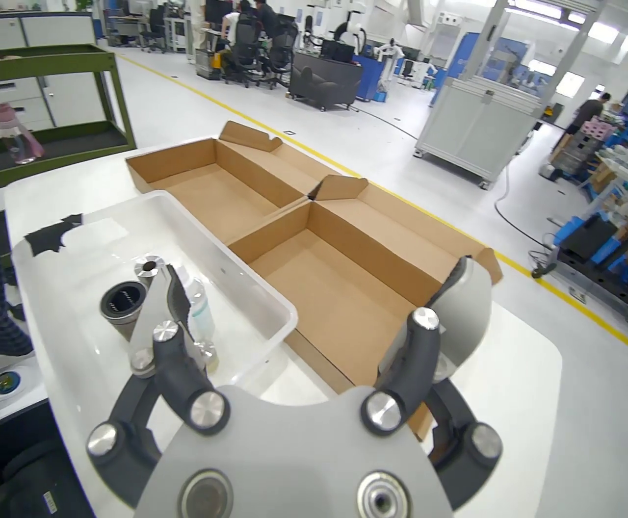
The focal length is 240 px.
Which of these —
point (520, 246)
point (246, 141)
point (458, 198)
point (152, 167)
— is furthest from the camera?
point (458, 198)

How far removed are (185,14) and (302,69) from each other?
7.980 ft

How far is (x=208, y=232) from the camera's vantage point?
31.5cm

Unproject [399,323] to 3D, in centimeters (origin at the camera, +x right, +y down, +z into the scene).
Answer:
(15.1, 11.7, 37.3)

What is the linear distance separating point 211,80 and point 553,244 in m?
4.314

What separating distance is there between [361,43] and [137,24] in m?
4.073

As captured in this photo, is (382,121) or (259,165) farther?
(382,121)

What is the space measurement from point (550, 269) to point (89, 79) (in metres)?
3.140

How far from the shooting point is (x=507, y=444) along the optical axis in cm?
27.1

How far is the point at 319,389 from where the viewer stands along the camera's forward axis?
0.951 ft

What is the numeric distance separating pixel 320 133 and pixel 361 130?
0.613m

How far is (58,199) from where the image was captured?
44.4 centimetres

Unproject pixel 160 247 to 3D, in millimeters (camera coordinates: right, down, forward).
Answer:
(-252, -5, 402)

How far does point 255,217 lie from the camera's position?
490 mm

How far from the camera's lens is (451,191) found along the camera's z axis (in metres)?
2.015

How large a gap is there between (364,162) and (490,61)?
4.589 feet

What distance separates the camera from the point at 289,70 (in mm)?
3359

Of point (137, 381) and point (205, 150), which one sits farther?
point (205, 150)

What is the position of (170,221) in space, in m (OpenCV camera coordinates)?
(-0.225, -0.049, 0.386)

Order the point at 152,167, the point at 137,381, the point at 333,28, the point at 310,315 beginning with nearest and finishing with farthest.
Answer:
the point at 137,381 → the point at 310,315 → the point at 152,167 → the point at 333,28

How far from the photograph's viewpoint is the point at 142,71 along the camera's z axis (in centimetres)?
305.6

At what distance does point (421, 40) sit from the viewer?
4.438m
